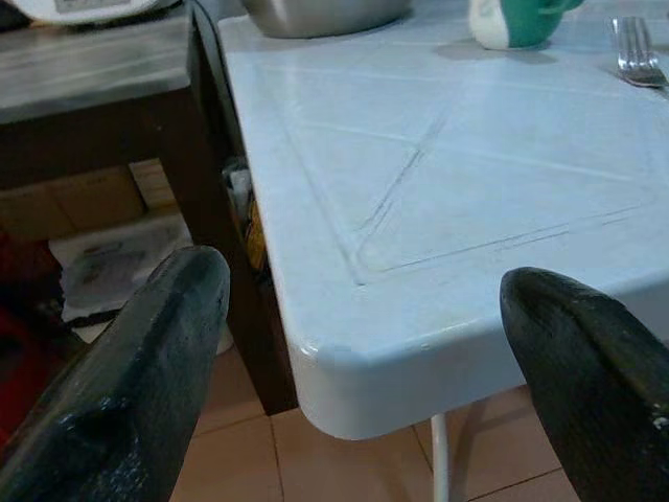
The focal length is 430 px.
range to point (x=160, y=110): 46.3 centimetres
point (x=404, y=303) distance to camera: 14.4 centimetres
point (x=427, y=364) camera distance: 13.4 centimetres
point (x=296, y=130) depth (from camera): 27.1 centimetres
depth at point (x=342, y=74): 36.0 centimetres
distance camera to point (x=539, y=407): 8.5 centimetres
